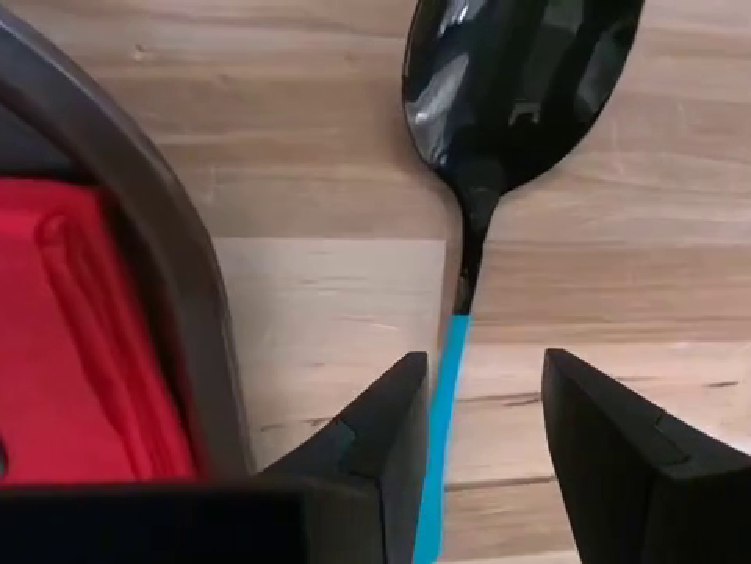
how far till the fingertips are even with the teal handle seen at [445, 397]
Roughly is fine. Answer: 3 cm
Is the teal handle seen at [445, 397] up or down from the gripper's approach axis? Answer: down
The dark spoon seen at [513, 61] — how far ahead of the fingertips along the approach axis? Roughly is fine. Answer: 1 cm
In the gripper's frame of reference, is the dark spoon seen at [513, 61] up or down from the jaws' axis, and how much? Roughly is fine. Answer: 6 cm up
